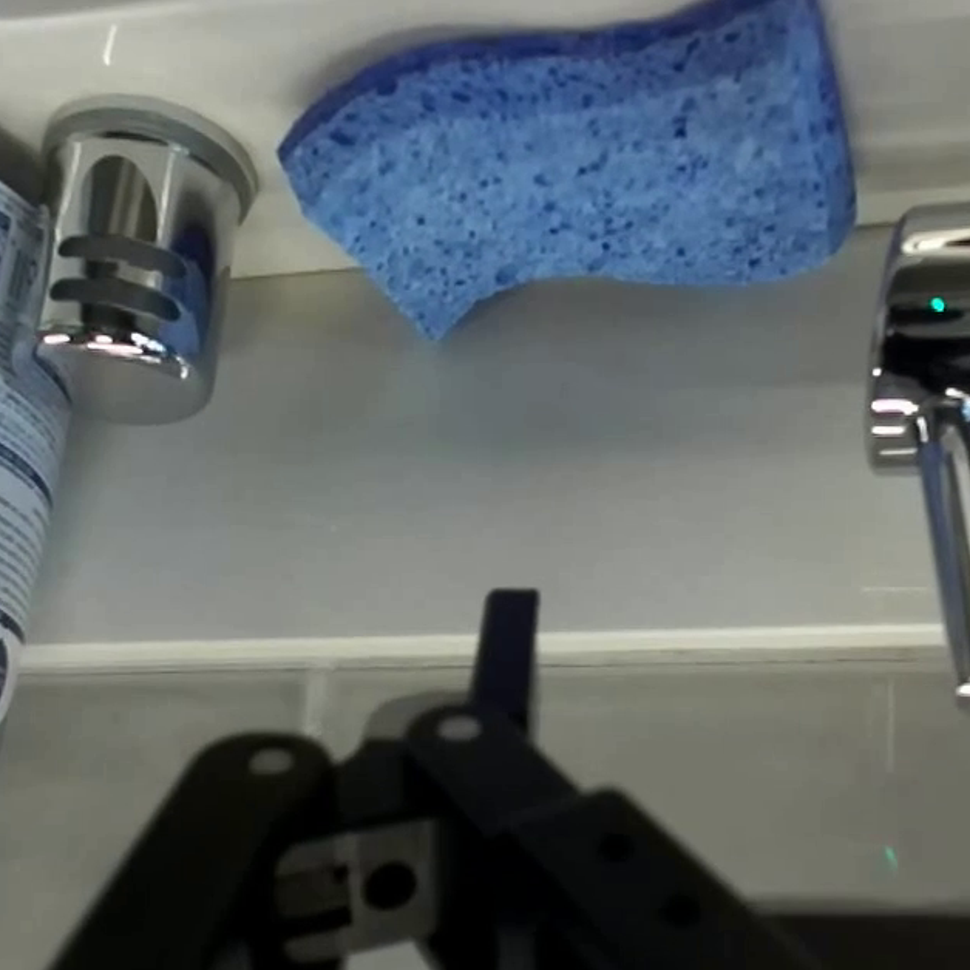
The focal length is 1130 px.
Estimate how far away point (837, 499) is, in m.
0.26
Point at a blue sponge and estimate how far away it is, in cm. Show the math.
Pixel: (623, 152)
Edges: (314, 221), (840, 112)
Span in the image = √((840 - 314)² + (221 - 112)²) = 537 px
True span ≈ 10.8 cm
Distance from the camera = focal length · true span / span in the image = 1130 · 10.8 / 537 = 22.7 cm
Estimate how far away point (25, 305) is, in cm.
24.4
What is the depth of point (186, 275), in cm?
24.1
